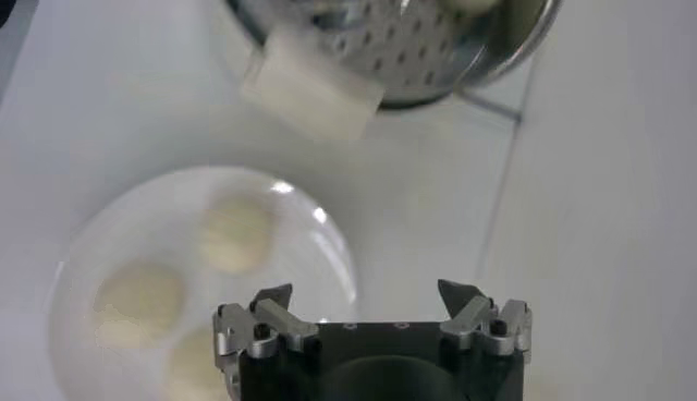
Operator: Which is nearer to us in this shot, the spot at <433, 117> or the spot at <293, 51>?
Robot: the spot at <293, 51>
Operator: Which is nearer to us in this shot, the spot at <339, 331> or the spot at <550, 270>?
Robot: the spot at <339, 331>
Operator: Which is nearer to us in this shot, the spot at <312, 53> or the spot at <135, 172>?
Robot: the spot at <312, 53>
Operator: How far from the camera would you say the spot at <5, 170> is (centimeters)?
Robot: 32.6 cm
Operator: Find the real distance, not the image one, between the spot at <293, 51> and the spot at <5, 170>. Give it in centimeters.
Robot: 30.5 cm
